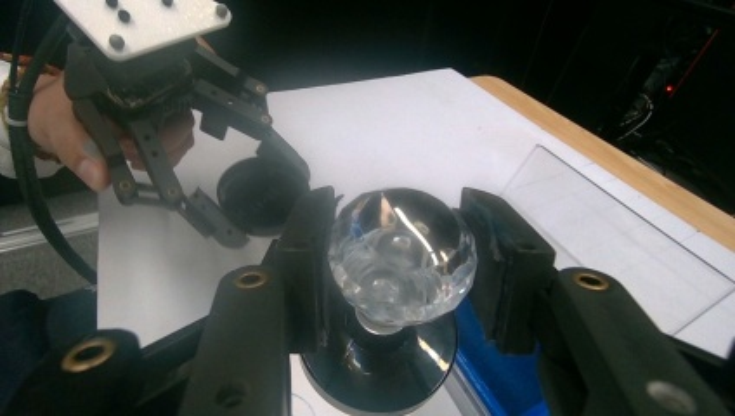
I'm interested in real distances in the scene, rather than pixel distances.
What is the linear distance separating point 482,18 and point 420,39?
0.244 metres

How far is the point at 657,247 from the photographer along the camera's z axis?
218 mm

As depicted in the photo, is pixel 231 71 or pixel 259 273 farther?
pixel 231 71

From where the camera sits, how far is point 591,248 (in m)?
0.249

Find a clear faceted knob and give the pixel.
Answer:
(399, 255)

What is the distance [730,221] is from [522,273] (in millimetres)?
491

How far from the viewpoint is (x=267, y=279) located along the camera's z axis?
0.238 feet

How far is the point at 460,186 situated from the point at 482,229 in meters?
0.299

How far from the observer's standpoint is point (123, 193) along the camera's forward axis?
0.195 metres

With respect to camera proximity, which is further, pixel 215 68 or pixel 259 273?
pixel 215 68

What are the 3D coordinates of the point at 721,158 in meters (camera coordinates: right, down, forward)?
(1.446, -0.205, 1.517)

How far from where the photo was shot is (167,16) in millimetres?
169

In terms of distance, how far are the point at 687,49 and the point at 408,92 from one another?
67.00 inches

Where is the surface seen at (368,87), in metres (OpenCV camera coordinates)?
(0.004, -0.170, 0.527)

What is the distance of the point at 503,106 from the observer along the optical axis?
0.524 m

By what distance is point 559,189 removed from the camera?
0.264 meters

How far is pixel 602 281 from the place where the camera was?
7.1cm

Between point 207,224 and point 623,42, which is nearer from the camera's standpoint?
point 207,224
